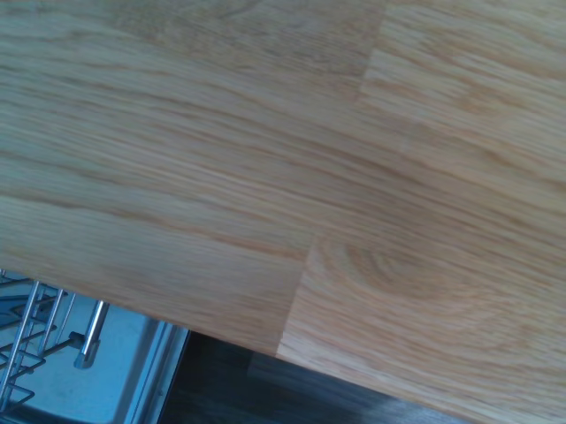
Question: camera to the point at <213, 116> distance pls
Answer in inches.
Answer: 7.7 in

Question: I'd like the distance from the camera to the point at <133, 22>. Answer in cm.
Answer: 19.9 cm

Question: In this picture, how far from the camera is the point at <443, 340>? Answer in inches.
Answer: 7.6 in

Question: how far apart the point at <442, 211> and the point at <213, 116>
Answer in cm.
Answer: 9.1 cm

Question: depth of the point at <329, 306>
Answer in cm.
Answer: 19.2 cm

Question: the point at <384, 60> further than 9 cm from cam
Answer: Yes

